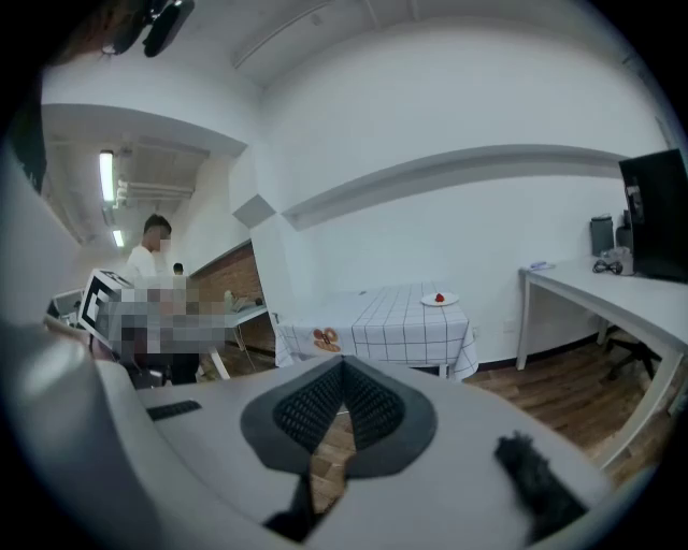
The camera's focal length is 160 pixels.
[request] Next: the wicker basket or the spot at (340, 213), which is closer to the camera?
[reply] The camera can't see the wicker basket from here.
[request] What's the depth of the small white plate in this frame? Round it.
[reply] 0.59 m.
